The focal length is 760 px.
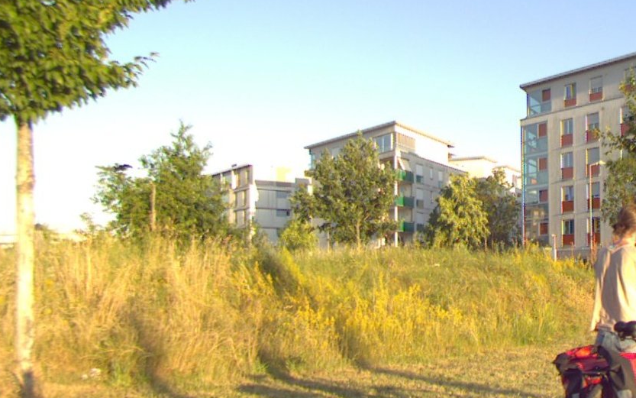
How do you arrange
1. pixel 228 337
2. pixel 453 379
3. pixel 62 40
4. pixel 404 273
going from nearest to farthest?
pixel 62 40, pixel 453 379, pixel 228 337, pixel 404 273

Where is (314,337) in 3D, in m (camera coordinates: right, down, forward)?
(-0.03, 1.82, 10.48)

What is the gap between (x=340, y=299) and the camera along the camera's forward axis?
1243 cm

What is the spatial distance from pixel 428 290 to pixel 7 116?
370 inches

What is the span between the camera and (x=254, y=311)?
11.6 m

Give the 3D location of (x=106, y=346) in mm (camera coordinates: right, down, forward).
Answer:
(-2288, 1592, 8955)

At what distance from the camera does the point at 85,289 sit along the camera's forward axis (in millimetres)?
10442

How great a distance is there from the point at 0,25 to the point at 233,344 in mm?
5182

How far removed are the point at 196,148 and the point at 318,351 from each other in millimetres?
26673

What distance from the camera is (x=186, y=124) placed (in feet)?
121

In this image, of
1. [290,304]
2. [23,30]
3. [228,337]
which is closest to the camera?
[23,30]

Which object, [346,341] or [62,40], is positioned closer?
[62,40]

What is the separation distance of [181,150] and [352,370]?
27.8 metres

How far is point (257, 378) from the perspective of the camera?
914 centimetres

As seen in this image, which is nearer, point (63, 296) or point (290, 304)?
point (63, 296)

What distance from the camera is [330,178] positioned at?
30.3 meters

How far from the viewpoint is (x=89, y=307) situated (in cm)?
1005

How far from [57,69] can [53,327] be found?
4.04 m

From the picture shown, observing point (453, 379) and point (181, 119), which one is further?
point (181, 119)

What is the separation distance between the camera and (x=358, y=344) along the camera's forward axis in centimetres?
1080

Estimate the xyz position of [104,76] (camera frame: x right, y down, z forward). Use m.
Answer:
(-1.49, -0.83, 5.94)

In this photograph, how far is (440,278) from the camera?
1480 cm

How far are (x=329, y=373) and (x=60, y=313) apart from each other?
331 cm
